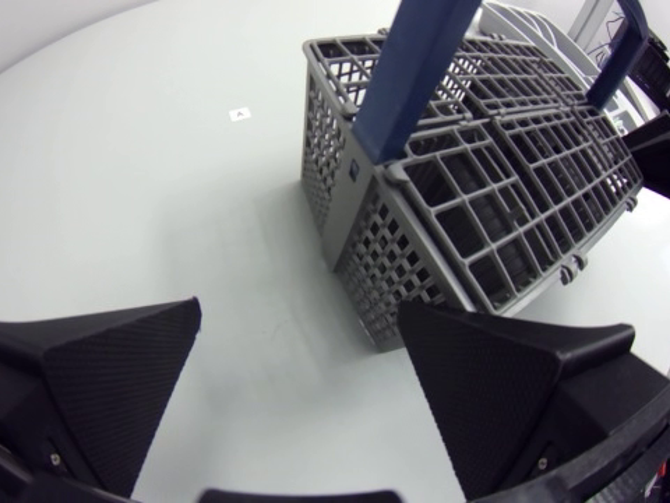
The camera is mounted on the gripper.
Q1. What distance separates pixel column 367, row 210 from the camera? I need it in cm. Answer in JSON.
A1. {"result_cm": 12.2}

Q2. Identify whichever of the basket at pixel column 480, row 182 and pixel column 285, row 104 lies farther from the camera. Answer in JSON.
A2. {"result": "pixel column 285, row 104"}

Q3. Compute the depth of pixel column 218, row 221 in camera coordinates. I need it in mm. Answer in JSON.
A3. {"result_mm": 214}

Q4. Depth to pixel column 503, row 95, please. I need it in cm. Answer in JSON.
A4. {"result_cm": 13.4}

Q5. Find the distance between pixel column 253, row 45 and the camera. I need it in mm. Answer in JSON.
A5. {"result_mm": 304}

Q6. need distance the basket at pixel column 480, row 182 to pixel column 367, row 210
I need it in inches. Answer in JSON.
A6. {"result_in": 1.8}

